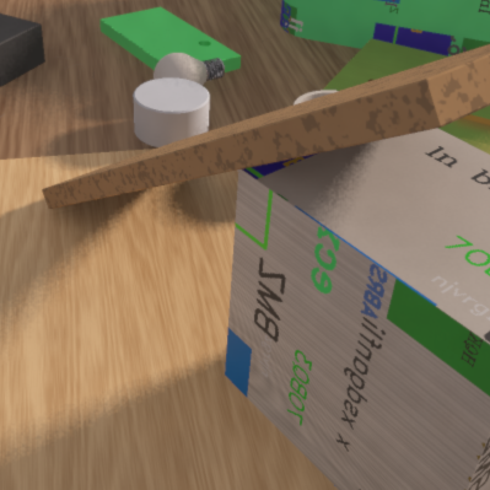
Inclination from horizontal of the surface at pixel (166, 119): 89°
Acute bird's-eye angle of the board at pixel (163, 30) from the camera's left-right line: 53°
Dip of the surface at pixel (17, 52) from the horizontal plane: 90°
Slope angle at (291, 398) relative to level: 90°
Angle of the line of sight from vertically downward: 51°
